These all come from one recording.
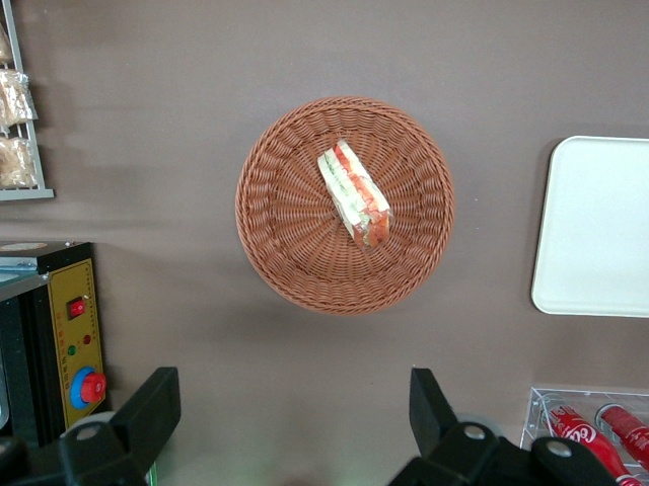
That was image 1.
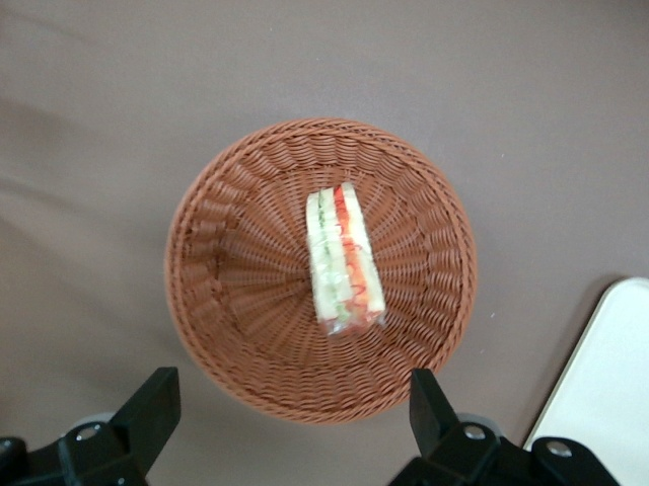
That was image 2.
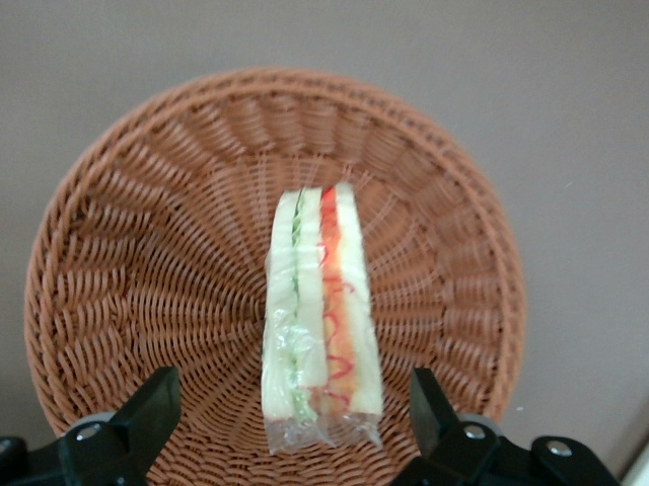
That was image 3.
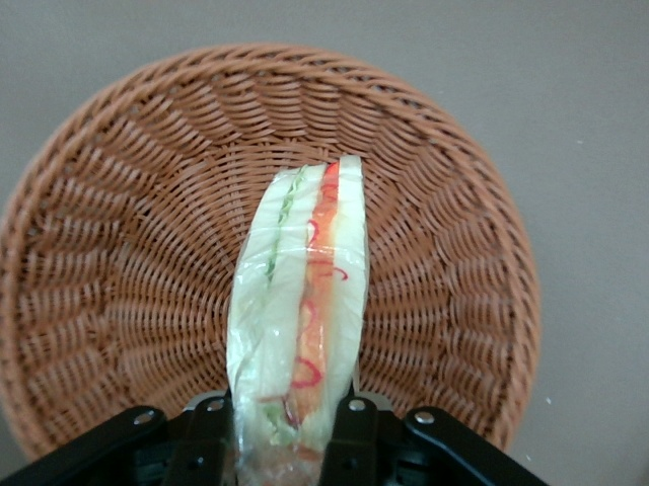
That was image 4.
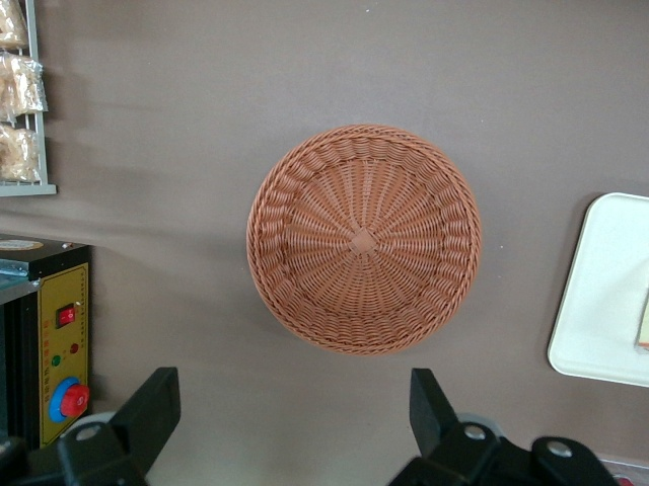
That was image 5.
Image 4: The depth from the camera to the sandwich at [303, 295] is 14 cm.
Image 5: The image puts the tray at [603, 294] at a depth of 55 cm.
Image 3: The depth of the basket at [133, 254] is 26 cm.
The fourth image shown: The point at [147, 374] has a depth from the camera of 25 cm.
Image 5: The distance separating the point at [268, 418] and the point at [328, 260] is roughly 27 cm.
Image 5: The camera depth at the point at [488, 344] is 57 cm.
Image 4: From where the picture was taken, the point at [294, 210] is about 17 cm away.
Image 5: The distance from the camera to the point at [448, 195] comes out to 49 cm.
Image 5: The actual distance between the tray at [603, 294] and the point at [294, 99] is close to 51 cm.
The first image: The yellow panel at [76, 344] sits 54 cm from the camera.
